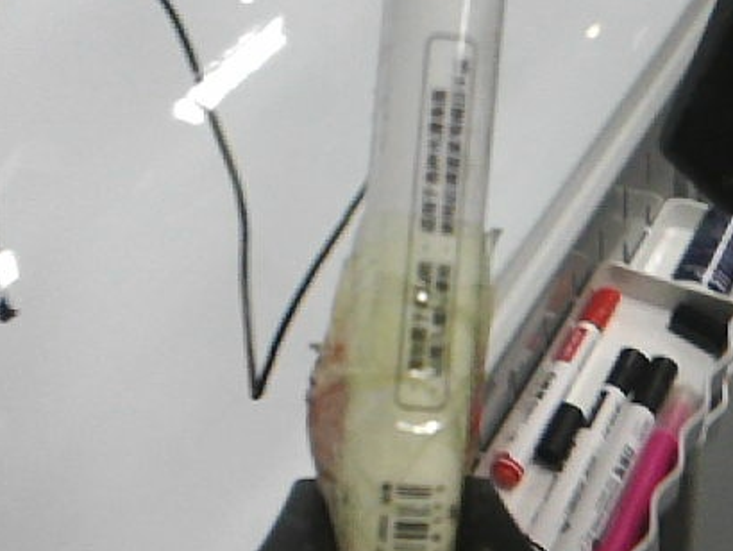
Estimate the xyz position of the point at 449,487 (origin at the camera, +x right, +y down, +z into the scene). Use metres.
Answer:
(0.010, 0.025, 0.102)

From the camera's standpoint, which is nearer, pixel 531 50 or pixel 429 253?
pixel 429 253

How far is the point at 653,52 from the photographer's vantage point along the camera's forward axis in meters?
0.43

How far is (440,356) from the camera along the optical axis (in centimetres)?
10.2

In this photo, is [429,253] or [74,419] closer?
[429,253]

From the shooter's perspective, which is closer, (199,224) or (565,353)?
(199,224)

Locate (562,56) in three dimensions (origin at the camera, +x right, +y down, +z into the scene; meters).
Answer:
(0.087, -0.097, 0.390)

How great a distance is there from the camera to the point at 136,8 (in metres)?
0.28

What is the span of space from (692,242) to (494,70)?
0.53 meters

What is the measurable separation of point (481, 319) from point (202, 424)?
16.4 cm

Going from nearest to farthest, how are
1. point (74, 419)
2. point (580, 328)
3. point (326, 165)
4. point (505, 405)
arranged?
point (74, 419)
point (326, 165)
point (505, 405)
point (580, 328)

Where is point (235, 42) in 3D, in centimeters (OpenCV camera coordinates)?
(-4.3, -7.6, 29.3)

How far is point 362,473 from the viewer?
0.10 meters

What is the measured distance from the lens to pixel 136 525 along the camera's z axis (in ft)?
0.78

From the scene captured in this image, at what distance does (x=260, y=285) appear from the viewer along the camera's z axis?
0.908 ft

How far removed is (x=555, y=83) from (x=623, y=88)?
0.151ft

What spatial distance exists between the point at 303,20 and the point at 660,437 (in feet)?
0.93

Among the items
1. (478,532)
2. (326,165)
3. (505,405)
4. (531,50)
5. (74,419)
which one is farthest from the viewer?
(505,405)

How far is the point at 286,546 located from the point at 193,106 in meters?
0.21

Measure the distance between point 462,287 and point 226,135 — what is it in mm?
193

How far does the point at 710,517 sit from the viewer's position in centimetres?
123.4

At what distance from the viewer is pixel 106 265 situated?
0.25m

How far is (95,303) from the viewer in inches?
9.69
